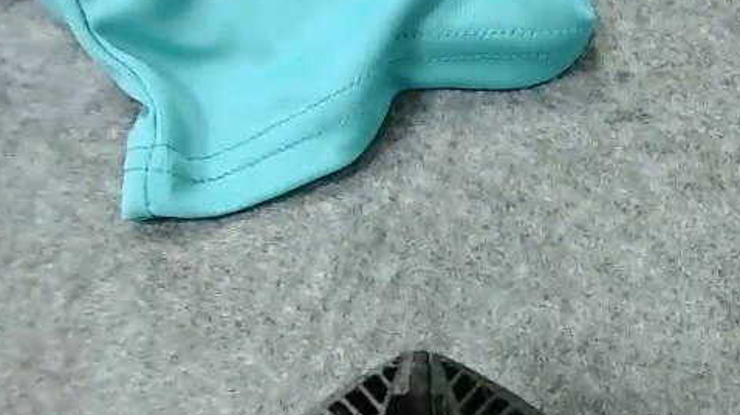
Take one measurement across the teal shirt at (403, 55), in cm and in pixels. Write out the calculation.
True size ≈ 13.3 cm
Edge pixels: (92, 55), (579, 55)
Size in the image = 579 − 92 = 487 px
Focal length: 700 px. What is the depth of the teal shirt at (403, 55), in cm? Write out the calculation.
Depth = focal length × true size / size in the image = 700 × 13.3 / 487 = 19.1 cm
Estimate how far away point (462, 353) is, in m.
0.173
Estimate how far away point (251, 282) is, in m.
0.185
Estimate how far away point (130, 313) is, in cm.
18.4
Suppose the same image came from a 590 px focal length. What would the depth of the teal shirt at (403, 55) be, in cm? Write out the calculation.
Depth = focal length × true size / size in the image = 590 × 13.3 / 487 = 16.1 cm
